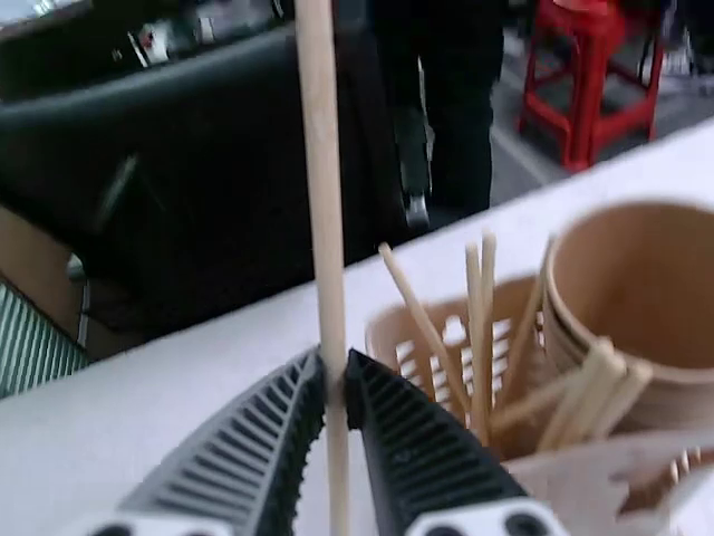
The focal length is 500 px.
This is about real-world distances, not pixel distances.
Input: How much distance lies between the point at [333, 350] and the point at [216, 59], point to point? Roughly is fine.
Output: 42 cm
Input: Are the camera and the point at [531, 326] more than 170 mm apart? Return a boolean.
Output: true
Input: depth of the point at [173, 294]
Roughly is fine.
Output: 69 cm
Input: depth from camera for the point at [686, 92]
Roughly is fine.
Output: 188 cm
